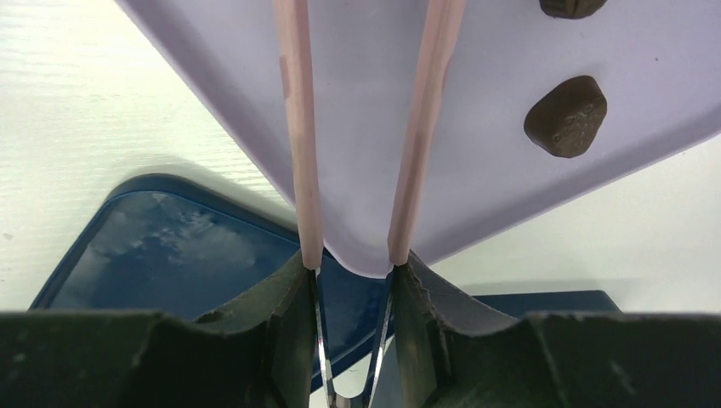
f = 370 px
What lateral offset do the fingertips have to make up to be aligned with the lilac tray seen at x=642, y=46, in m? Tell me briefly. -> Roughly 0.119 metres to the right.
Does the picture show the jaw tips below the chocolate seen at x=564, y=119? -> Yes.
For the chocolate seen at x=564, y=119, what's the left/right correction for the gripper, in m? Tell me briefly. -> Looks like 0.087 metres to the right.
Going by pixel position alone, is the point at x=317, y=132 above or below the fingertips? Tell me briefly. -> In the photo, the point at x=317, y=132 is above the fingertips.
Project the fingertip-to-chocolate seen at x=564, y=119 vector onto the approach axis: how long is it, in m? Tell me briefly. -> I'd say 0.042 metres.
